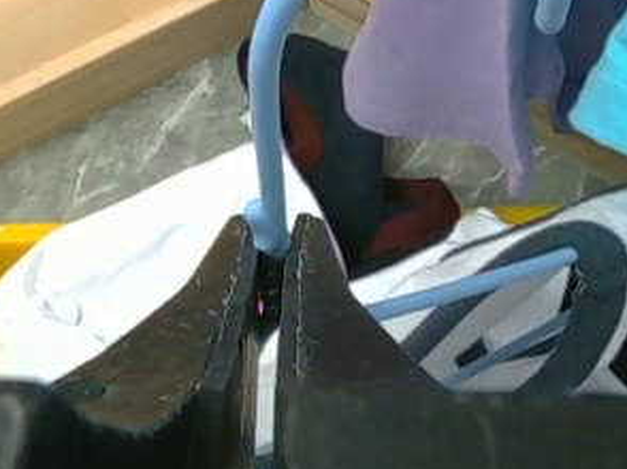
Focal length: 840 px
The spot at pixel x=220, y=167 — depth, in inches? 16.3
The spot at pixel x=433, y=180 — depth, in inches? 17.4
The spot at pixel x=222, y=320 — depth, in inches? 3.8
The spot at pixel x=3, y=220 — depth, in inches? 20.8
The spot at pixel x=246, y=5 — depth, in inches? 21.0
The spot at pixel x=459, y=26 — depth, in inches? 11.5
